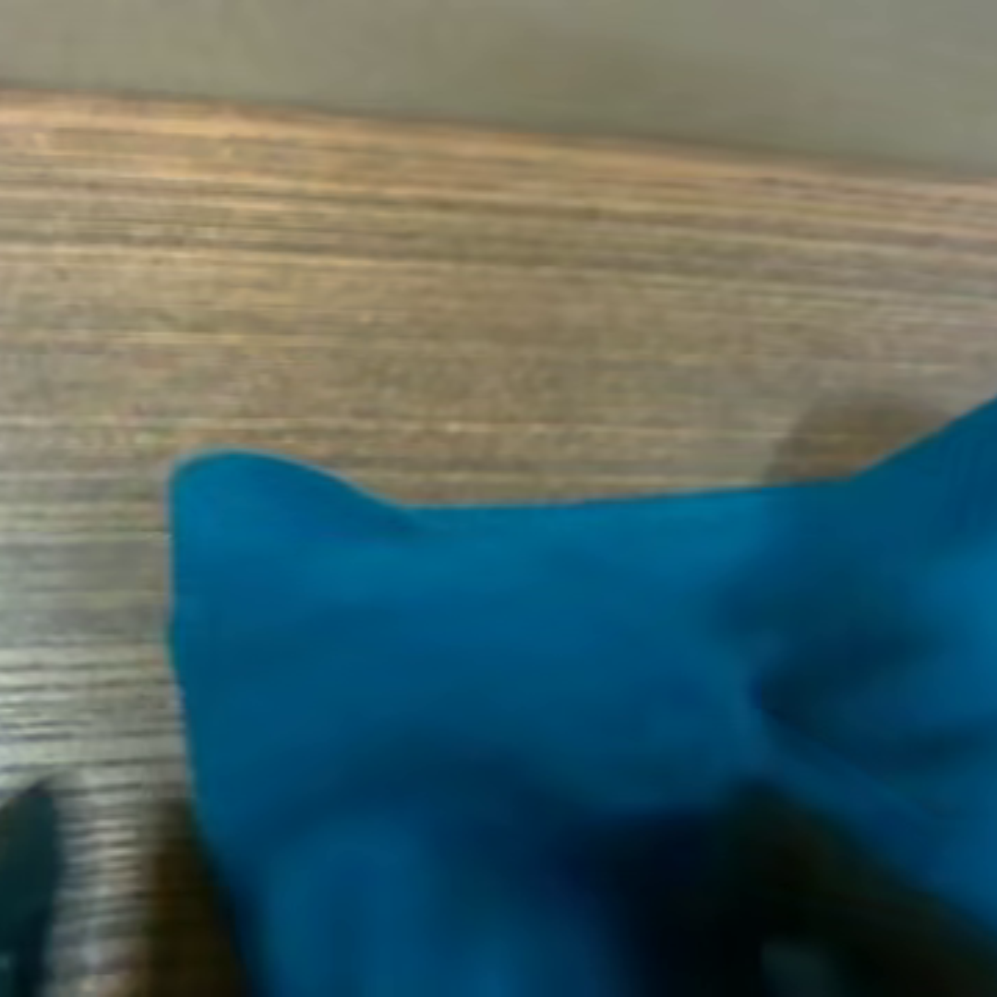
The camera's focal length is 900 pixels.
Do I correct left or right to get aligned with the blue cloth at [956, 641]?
right
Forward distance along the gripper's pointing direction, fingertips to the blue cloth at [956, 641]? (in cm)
2.4
